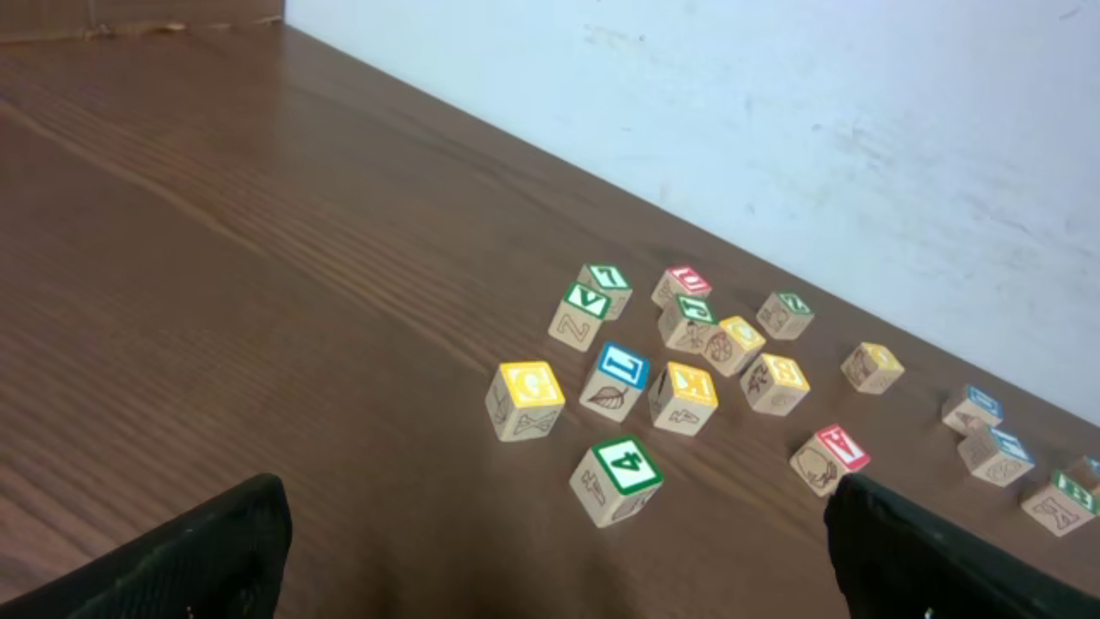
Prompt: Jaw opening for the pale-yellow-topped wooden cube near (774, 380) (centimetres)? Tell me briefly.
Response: 4.5cm wide.

